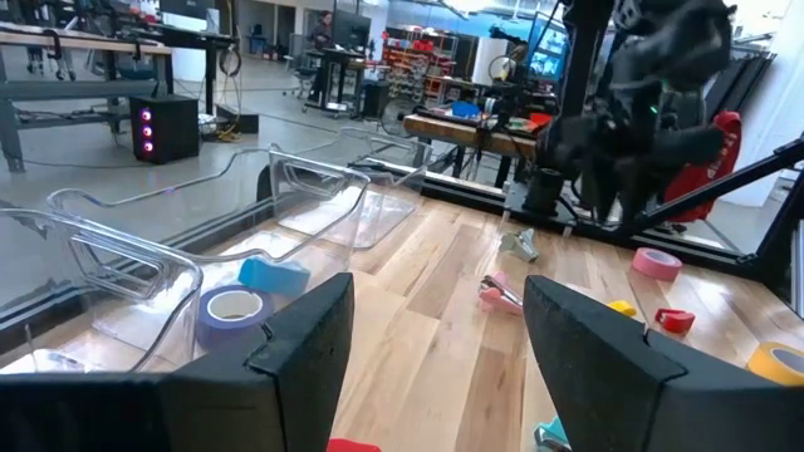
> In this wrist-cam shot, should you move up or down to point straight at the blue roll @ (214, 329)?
down
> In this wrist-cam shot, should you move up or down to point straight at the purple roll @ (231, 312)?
down
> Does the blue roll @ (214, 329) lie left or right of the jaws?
left
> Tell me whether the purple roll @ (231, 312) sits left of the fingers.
Yes
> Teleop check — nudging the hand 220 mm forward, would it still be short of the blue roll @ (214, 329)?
No
